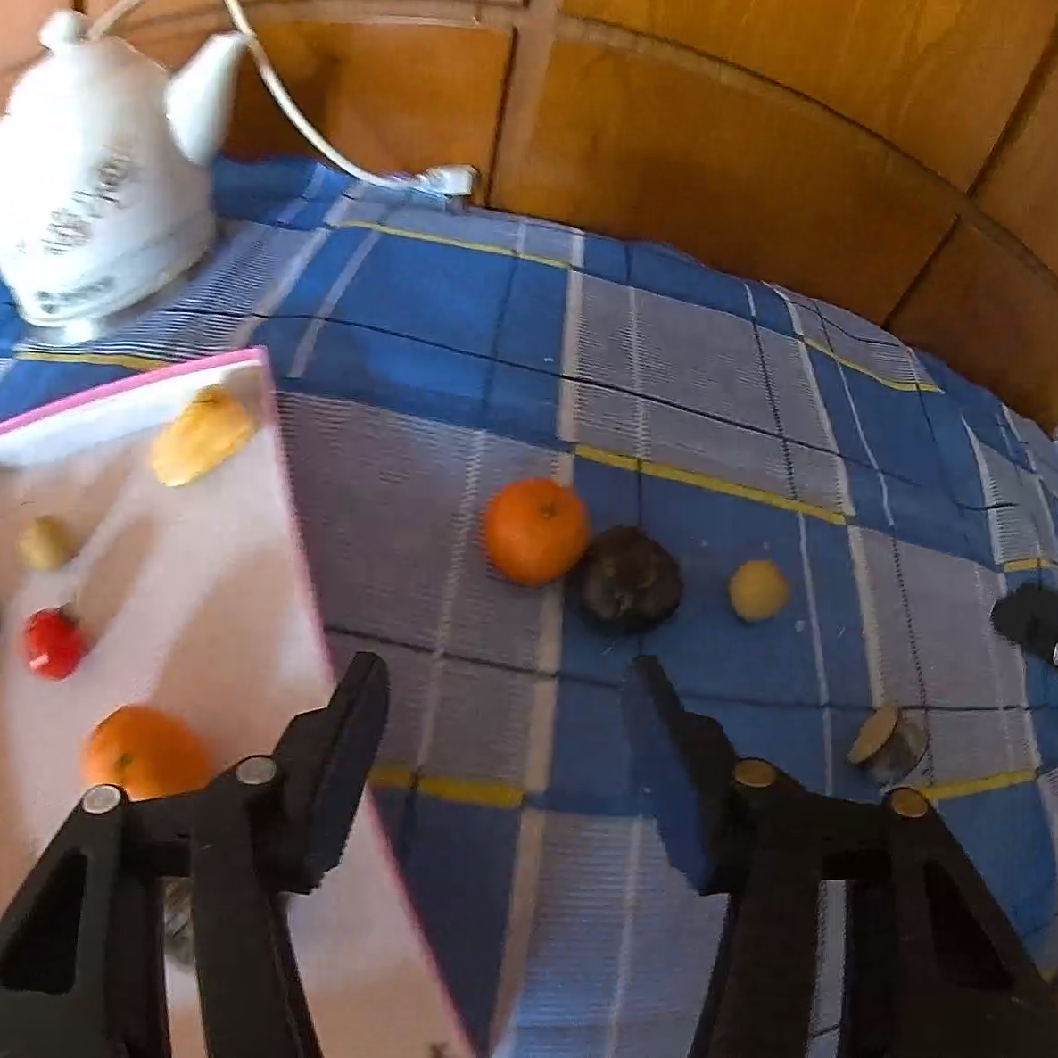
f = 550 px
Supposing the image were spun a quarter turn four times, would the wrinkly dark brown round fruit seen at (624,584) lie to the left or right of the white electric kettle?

right

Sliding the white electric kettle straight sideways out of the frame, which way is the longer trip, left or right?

right

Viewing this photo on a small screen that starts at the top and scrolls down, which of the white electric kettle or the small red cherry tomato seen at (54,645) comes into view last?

the small red cherry tomato

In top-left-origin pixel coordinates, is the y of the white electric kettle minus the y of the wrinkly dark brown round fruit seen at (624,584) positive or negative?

negative

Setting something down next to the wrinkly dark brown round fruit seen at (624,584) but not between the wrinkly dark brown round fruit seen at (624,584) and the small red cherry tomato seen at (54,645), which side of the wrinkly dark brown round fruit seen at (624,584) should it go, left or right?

right

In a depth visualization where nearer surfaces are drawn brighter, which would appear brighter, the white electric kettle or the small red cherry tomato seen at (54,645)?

the small red cherry tomato

